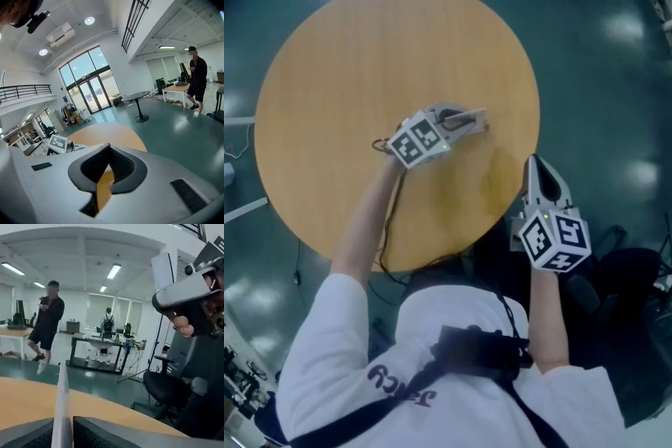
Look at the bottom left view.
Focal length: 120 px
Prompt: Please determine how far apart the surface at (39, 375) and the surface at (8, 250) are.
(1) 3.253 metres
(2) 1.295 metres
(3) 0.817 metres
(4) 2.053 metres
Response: 1

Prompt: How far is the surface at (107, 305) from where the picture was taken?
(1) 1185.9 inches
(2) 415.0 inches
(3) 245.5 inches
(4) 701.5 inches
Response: 3

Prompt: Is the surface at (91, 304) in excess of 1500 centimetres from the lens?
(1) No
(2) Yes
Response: 1

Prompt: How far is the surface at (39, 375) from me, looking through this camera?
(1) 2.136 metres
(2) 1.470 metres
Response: 2

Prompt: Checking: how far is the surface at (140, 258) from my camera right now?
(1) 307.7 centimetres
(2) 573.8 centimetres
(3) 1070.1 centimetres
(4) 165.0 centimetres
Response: 1

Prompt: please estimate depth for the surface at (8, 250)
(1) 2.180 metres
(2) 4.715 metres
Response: 1

